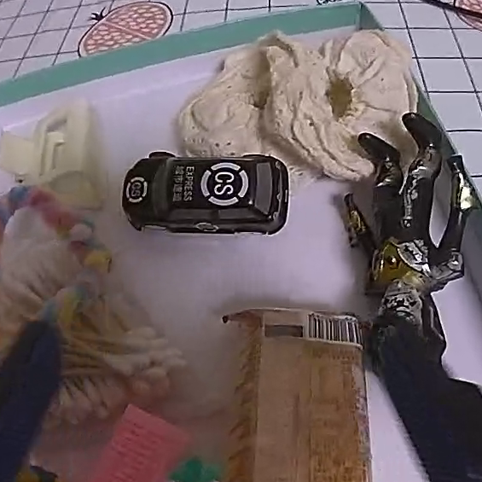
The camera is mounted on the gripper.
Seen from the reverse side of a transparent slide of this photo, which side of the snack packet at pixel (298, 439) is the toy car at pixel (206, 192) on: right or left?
Right
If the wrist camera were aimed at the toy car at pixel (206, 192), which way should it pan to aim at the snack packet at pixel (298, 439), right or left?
Right
